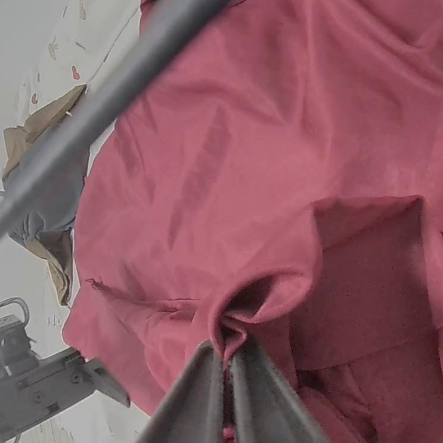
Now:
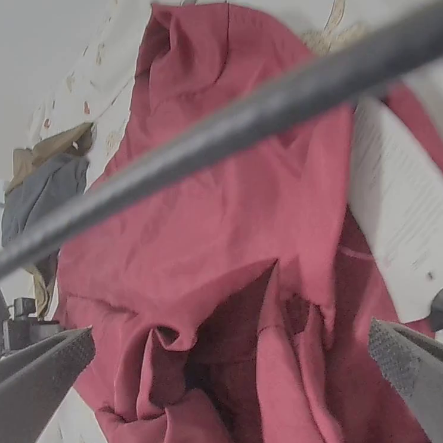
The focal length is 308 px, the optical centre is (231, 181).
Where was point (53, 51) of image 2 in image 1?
[31, 22]
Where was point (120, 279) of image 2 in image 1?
[161, 255]
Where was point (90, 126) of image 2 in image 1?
[84, 89]
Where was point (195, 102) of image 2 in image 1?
[234, 16]
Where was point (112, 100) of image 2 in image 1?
[104, 56]
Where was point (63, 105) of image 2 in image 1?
[49, 75]
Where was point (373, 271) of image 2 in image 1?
out of view
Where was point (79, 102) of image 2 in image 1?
[66, 68]
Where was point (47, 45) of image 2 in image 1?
[23, 16]
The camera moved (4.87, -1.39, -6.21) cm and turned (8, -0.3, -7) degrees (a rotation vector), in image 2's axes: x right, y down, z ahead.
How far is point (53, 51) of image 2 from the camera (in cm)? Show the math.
Same point in image 1: (31, 22)
Lens distortion: too large to triangulate
Estimated depth ≈ 111.1 cm
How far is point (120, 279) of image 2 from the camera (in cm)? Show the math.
Same point in image 1: (161, 255)
Lens distortion: too large to triangulate
Estimated depth ≈ 29.5 cm
